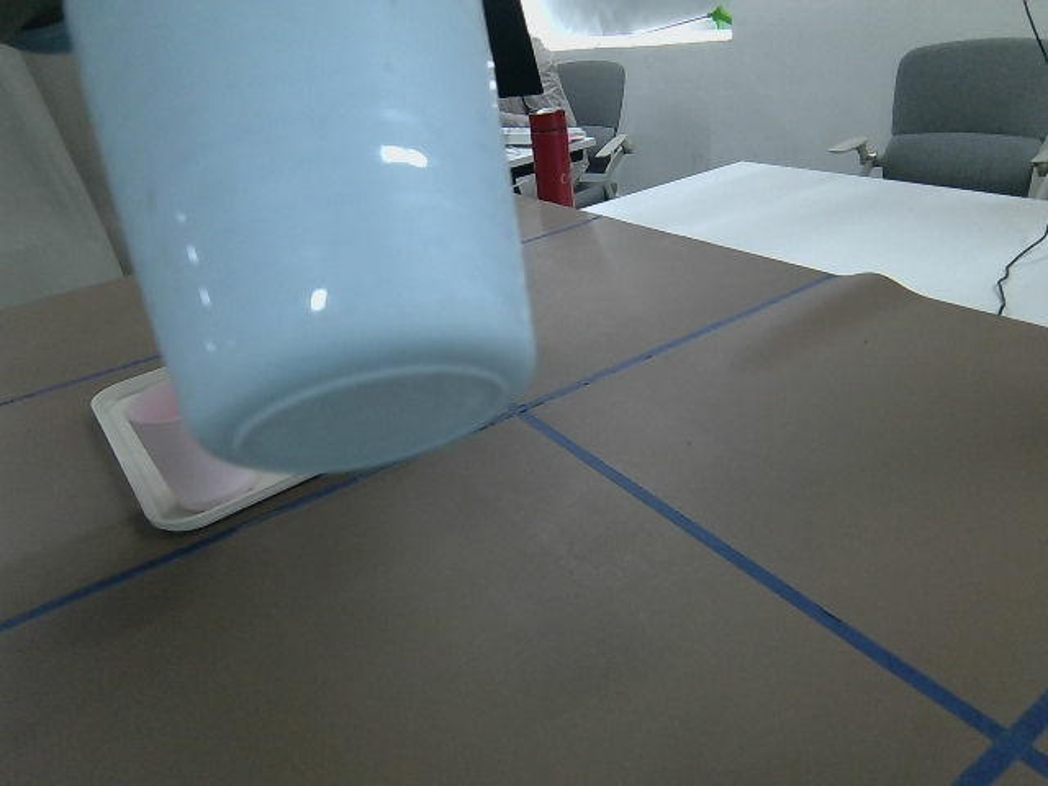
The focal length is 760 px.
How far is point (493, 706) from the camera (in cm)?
37.1
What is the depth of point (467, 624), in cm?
42.3
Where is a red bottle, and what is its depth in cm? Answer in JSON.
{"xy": [554, 184], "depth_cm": 131.8}
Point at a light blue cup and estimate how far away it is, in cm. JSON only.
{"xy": [307, 156], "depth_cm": 11.3}
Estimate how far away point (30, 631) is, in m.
0.464
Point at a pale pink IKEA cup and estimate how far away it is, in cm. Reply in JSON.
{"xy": [202, 482], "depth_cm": 54.2}
